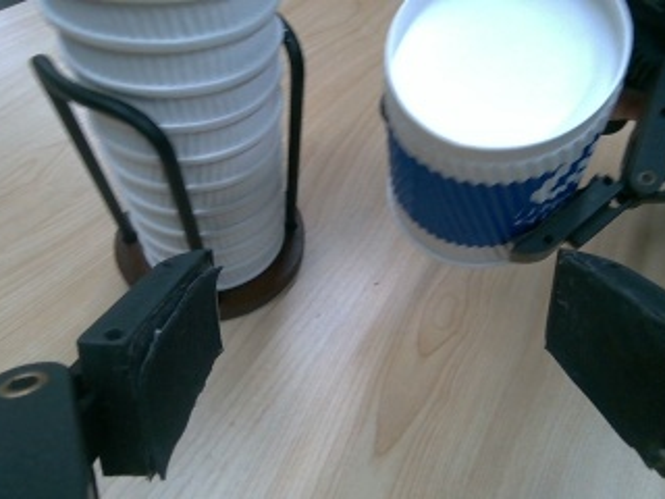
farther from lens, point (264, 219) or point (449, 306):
Point (449, 306).
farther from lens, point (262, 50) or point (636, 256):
Point (636, 256).
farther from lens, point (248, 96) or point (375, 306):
Point (375, 306).
